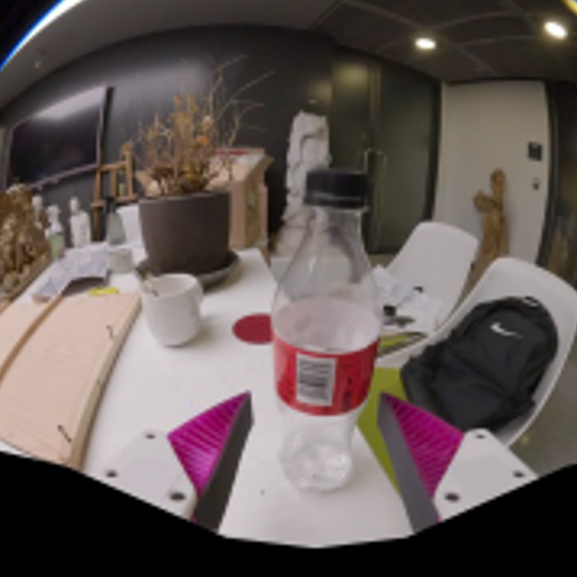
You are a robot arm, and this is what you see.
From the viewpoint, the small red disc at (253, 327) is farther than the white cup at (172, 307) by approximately 0.09m.
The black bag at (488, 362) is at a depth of 0.52m.
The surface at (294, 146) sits 2.15m from the camera.
